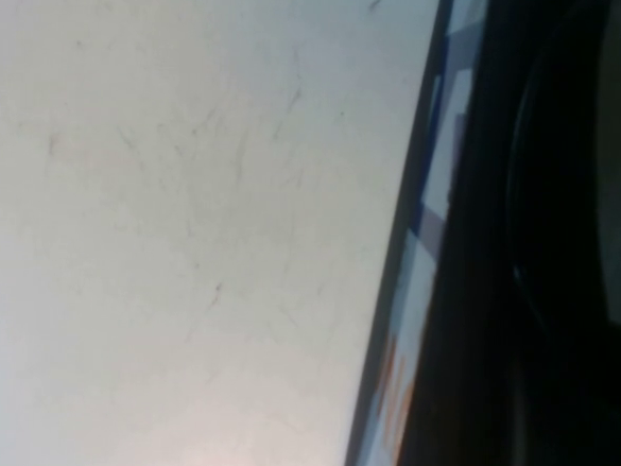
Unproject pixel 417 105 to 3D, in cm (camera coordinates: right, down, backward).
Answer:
(2.4, -2.8, -14.4)

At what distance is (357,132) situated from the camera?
0.485ft

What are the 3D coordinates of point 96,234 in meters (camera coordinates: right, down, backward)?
(-0.050, 0.000, -0.152)

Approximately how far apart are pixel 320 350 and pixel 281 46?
0.235 ft

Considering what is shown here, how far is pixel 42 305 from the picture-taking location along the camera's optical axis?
153 millimetres

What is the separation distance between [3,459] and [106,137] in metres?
0.083

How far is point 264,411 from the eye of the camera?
0.157 m

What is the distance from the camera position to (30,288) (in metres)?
0.152

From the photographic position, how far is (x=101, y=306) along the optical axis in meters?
0.154

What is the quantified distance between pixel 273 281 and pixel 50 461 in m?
0.071

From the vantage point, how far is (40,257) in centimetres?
15.2

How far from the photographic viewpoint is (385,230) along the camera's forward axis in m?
0.149

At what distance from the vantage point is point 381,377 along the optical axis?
15.0 cm

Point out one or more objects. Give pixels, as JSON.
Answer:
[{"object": "glasses", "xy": [619, 184]}]

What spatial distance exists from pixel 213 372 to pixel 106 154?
57 mm
